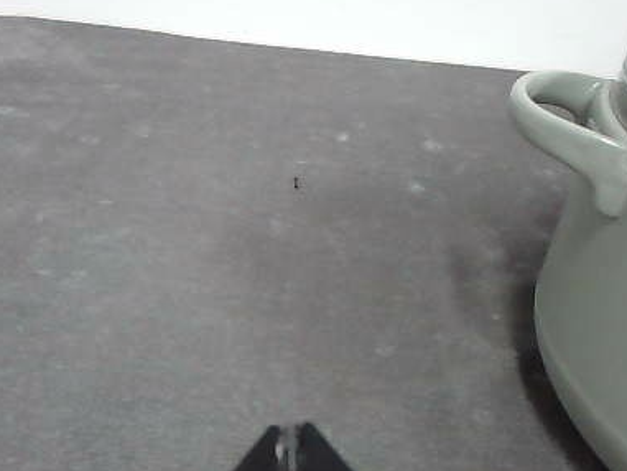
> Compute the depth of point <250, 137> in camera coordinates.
Approx. 21.0 inches
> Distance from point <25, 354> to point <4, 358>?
Approx. 0.3 inches
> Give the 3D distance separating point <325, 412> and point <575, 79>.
Approx. 6.5 inches
